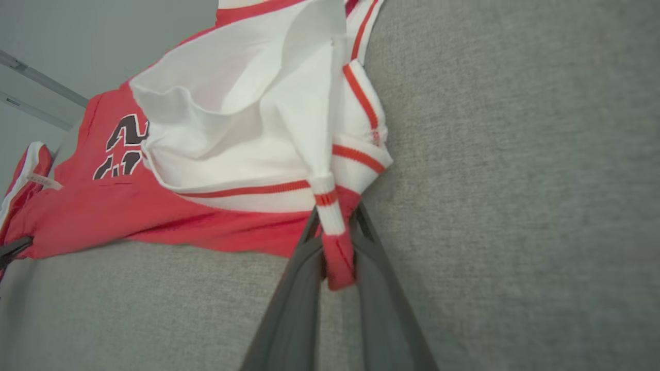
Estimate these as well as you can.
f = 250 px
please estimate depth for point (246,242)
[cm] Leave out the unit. 11.9
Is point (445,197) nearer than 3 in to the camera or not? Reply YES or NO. NO
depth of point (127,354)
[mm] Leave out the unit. 144
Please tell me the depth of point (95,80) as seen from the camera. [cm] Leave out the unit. 79.9
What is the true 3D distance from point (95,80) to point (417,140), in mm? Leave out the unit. 1110
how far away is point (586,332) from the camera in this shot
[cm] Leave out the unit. 6.5
